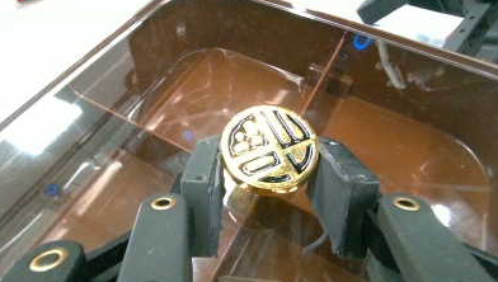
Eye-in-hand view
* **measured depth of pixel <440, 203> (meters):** 0.178
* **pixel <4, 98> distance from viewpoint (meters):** 0.225
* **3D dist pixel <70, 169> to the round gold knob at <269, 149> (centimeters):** 15.9
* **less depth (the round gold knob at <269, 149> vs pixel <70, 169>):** round gold knob at <269, 149>
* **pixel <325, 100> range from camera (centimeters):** 21.9
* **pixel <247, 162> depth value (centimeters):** 9.3
